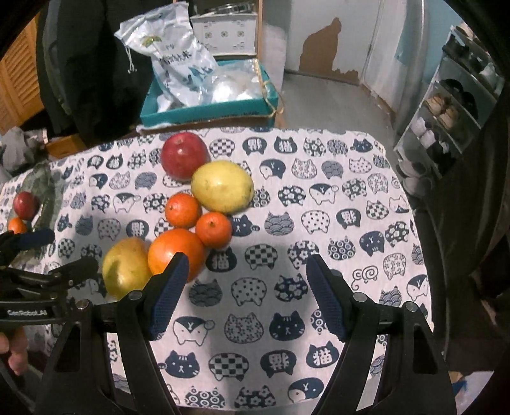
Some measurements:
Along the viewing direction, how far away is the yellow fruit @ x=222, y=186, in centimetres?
22.7 cm
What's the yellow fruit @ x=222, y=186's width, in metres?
0.077 m
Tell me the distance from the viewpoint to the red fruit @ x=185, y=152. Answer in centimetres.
24.6 cm
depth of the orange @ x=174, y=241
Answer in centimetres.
19.0 cm
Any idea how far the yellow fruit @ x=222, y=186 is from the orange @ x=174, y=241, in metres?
0.083 m
